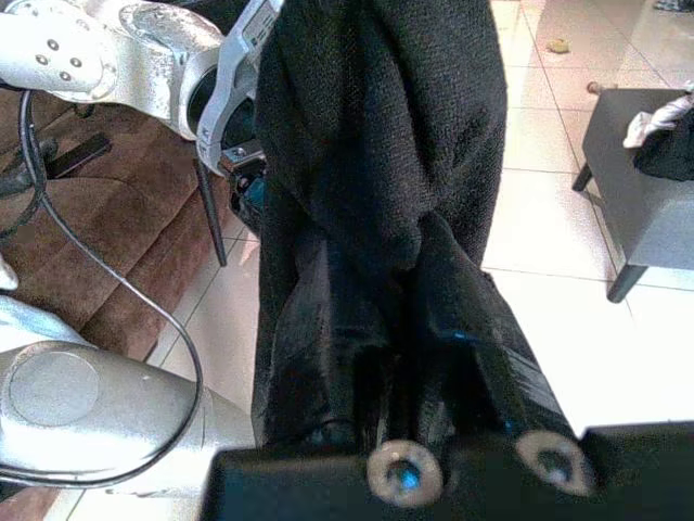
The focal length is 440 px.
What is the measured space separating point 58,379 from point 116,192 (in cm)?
68.9

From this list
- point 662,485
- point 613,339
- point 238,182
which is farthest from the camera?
point 613,339

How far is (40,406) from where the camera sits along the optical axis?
0.839 feet

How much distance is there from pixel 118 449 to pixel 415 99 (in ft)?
0.987

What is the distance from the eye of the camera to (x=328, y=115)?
0.067 metres

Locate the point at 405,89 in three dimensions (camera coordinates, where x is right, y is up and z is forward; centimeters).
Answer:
(0.9, 2.4, 6.3)

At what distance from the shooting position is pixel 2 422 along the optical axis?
0.802 feet

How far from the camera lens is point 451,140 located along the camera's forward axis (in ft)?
0.222

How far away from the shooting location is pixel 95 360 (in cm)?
28.9

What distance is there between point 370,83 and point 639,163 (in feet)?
3.353

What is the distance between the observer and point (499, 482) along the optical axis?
0.185 ft

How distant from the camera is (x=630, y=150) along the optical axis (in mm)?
913

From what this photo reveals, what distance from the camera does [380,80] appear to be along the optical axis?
0.062 meters

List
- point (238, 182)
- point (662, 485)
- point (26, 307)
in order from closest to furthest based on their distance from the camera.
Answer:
1. point (662, 485)
2. point (238, 182)
3. point (26, 307)

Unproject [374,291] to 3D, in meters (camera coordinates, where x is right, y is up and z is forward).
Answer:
(0.005, -0.006, 0.067)

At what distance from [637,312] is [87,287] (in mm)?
1195

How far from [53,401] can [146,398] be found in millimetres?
55

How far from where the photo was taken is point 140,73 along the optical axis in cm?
23.0

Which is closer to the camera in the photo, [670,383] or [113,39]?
[113,39]

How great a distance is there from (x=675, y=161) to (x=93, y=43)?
985mm

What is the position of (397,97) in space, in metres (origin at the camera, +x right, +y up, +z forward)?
(0.008, 0.023, 0.062)

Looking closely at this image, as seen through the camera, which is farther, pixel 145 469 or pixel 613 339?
pixel 613 339

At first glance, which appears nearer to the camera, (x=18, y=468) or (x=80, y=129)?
(x=18, y=468)
